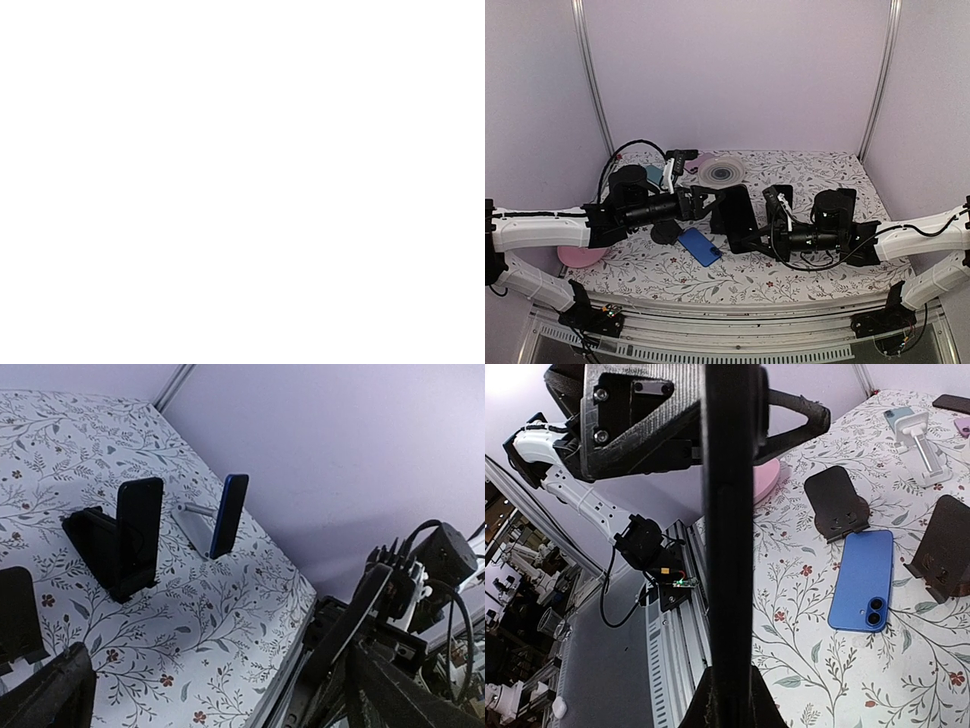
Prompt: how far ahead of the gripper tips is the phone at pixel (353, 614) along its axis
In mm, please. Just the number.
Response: 9

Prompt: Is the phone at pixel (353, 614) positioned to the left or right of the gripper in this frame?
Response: right

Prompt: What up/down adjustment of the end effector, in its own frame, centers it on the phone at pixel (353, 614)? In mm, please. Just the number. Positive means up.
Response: 12

